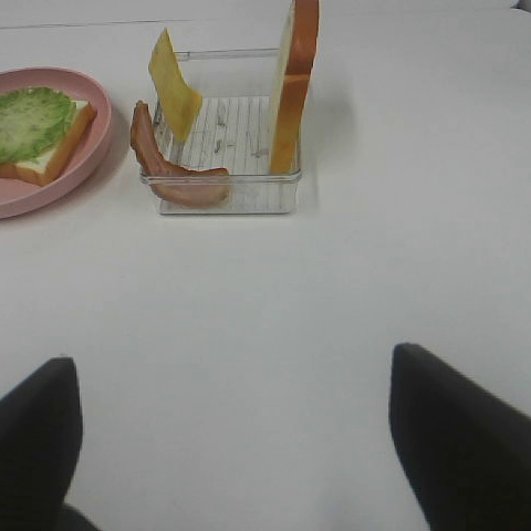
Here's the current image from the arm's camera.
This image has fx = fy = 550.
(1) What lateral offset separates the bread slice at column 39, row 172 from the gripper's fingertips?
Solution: left: 157 mm
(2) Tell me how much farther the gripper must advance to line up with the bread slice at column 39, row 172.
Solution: 384 mm
